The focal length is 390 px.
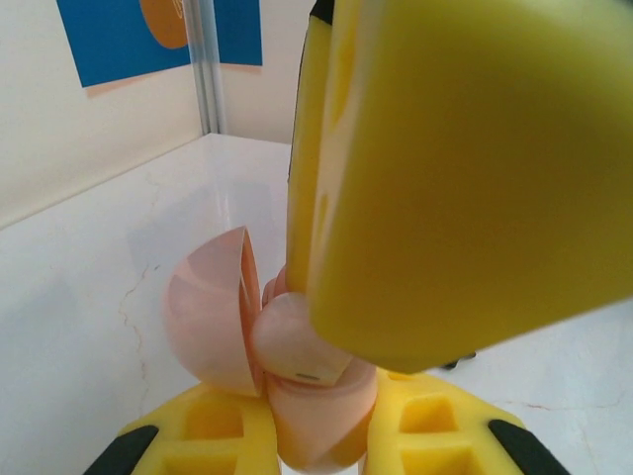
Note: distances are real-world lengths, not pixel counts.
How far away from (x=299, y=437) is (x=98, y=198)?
56.5 cm

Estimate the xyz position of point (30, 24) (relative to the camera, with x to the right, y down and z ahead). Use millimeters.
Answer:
(-358, -262, 480)

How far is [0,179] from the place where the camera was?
1.588ft

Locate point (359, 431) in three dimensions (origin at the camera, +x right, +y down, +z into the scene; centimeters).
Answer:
(0.7, 3.4, 6.7)

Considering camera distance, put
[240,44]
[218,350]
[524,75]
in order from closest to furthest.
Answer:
[524,75] < [218,350] < [240,44]

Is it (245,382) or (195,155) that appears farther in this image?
(195,155)

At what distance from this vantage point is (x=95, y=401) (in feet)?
0.89

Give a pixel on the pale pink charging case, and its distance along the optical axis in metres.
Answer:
[326,421], 0.064 metres

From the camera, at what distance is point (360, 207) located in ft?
0.11

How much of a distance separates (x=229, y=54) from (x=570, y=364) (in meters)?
0.74

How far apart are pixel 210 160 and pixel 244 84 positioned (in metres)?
0.21

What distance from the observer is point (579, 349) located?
31.4cm

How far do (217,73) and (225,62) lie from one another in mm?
27

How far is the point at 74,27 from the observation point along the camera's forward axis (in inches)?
20.91

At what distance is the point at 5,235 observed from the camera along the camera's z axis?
454 millimetres

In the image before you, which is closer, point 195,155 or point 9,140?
point 9,140

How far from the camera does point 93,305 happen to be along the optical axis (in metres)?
0.35

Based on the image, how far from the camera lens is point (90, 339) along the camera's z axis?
31.8 centimetres
